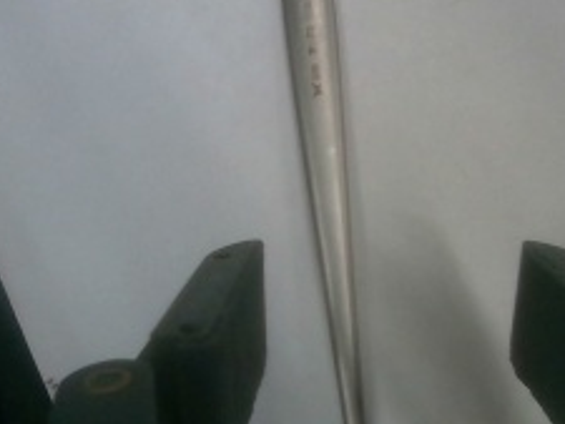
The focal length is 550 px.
Q1. What depth would a depth sensor at the camera report for the surface at (350, 46) (cm)? Return JSON.
A1. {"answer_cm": 14.1}

Q2. I want to know how far the plain silver metal fork seen at (332, 232) is from the camera. I need it in cm. Return JSON.
A2. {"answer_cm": 13.5}

Q3. Where along the depth axis is the surface at (16, 149), counting from the camera (cm)? Return JSON.
A3. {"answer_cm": 15.3}

Q4. What's the distance from my viewpoint to the surface at (410, 56) (cm)? Return JSON.
A4. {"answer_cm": 13.8}

Q5. From where this photo was taken, how far away is the surface at (485, 201) (cm)? Return JSON.
A5. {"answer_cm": 13.0}

Q6. How far do you reckon the surface at (16, 149) is from the plain silver metal fork seen at (332, 232) (cm)? Return JSON.
A6. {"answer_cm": 8.7}

